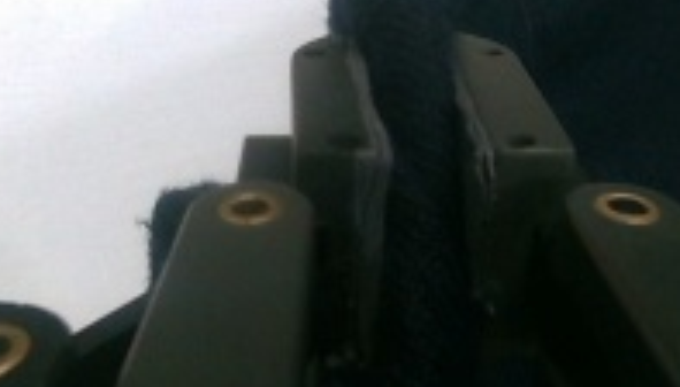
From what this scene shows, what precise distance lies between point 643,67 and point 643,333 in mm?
220

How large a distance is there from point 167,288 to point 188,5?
0.196 meters

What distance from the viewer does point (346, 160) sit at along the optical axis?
0.291ft

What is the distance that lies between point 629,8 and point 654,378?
0.755ft

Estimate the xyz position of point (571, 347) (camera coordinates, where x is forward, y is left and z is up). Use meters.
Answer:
(0.079, -0.024, -0.016)

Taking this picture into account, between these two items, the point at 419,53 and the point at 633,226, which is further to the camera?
the point at 419,53

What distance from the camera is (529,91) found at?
0.102m

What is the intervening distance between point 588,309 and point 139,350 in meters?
0.043

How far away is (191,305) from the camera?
0.067m

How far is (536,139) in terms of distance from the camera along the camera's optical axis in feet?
0.298

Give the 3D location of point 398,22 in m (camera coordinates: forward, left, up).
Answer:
(0.108, -0.009, 0.025)

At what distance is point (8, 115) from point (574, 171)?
0.614ft

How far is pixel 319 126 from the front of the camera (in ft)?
0.306

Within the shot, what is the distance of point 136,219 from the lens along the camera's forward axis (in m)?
0.218

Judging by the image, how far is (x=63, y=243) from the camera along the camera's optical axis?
21.2 cm

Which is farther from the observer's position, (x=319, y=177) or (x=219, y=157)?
(x=219, y=157)

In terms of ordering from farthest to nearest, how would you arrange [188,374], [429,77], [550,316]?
[429,77] → [550,316] → [188,374]

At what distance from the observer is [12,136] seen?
222 millimetres

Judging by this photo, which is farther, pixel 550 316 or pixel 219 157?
pixel 219 157

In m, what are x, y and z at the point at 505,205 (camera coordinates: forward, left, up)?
(0.089, -0.020, -0.001)

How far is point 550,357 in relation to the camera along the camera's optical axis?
8.5cm

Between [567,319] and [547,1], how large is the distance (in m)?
0.191

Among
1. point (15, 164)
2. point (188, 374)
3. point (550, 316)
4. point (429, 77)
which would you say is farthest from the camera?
point (15, 164)
